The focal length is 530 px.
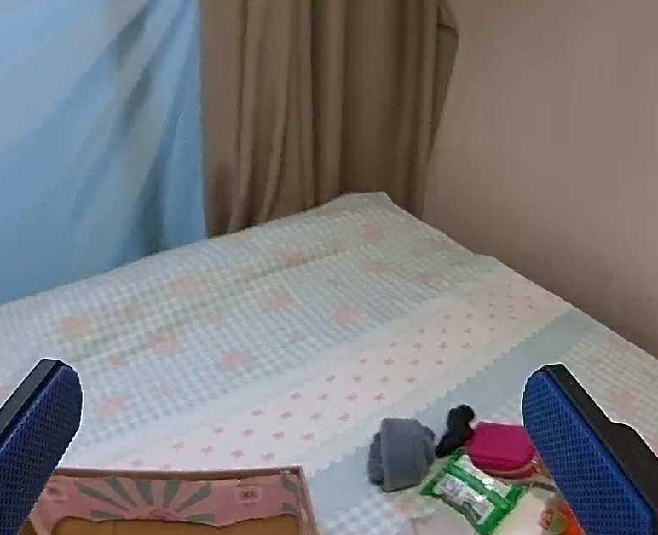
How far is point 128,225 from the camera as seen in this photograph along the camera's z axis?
45.06 inches

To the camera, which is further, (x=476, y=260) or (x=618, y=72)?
(x=476, y=260)

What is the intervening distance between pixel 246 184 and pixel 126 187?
0.932 ft

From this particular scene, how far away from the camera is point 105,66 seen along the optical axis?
95.6 centimetres

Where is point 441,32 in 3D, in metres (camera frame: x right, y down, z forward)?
(0.262, -0.530, 1.098)

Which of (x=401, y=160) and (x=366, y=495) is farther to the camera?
(x=401, y=160)

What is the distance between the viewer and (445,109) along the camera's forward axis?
47.05 inches

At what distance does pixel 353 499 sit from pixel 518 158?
31.34 inches

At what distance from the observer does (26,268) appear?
40.28 inches

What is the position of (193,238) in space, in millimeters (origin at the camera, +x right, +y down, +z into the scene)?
(-326, -67, 1237)

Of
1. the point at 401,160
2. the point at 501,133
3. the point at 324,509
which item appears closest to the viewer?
the point at 324,509

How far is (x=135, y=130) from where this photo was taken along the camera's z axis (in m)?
1.061

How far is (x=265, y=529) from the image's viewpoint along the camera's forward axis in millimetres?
552

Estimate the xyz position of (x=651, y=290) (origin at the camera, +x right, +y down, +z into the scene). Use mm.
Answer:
(637, 59, 899)

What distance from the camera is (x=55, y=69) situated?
0.895 meters

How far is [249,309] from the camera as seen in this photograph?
2.890ft

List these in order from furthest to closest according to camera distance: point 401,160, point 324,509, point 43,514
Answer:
point 401,160 → point 324,509 → point 43,514

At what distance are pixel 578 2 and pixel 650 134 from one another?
0.282m

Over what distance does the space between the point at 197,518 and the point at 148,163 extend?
0.817 metres

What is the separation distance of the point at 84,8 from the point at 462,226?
3.281 feet

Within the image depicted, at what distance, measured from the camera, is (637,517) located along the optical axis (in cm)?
6.8

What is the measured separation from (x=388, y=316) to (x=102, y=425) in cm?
49.0
